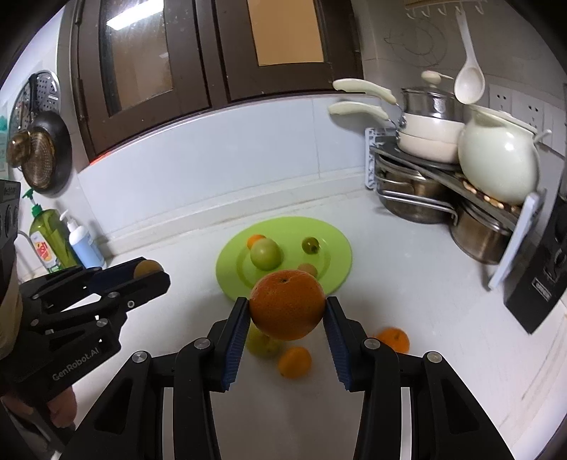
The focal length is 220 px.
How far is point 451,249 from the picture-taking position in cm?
32.4

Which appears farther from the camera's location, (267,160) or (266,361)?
(267,160)

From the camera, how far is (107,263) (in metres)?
0.432

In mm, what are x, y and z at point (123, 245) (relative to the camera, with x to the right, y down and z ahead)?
(-425, 7, 453)

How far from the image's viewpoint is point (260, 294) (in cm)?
11.0

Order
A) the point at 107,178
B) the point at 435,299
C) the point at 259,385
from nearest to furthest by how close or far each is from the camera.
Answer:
the point at 259,385 → the point at 435,299 → the point at 107,178

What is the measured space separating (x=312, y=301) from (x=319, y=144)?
0.445 m

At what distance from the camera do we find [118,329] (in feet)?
0.277

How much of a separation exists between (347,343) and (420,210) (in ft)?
1.309

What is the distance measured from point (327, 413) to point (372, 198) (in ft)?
1.537

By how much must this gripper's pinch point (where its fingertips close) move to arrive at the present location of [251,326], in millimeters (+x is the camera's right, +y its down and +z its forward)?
(-40, 55, 95)

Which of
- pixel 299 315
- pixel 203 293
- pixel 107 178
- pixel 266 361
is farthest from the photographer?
pixel 107 178

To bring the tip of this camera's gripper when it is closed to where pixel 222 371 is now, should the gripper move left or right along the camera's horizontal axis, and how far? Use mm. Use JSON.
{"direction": "left", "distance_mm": 24}

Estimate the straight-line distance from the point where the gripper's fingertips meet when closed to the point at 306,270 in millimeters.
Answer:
177

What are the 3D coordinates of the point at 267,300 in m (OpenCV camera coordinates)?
(-0.010, 0.028, 0.106)

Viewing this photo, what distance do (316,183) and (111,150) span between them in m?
0.529

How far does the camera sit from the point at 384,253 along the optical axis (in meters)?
0.345

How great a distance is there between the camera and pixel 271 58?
37.8 cm

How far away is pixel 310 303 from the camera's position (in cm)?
10.4

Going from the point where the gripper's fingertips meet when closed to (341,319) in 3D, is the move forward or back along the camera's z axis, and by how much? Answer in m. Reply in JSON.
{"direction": "back", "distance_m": 0.036}

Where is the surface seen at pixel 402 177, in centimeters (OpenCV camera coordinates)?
(22.0, -12.5, 36.3)

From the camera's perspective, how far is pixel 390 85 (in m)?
0.390

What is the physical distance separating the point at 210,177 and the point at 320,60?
0.408m

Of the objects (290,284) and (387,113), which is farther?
(387,113)

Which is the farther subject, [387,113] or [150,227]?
[150,227]

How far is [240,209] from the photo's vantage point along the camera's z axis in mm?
492

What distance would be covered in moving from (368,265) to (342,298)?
79 mm
